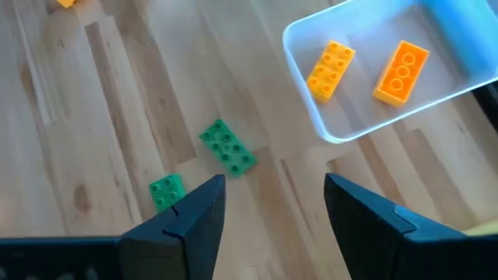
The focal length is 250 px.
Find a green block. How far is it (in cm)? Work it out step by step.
Position in the image: (237, 159)
Endpoints: (209, 127), (247, 170)
Size in the image = √((247 - 209)² + (170 - 127)²) = 57 px
Real size ≈ 6.4 cm
Depth = focal length · real size / size in the image = 250 · 6.4 / 57 = 28.1 cm
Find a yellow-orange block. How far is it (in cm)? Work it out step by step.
Position in the image: (403, 68)
Endpoints: (387, 103), (415, 45)
Size in the image = √((415 - 387)² + (103 - 45)²) = 64 px
Real size ≈ 6.9 cm
Depth = focal length · real size / size in the image = 250 · 6.9 / 64 = 27.0 cm
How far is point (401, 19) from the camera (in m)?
0.304
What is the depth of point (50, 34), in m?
0.346
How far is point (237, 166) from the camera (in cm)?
27.2
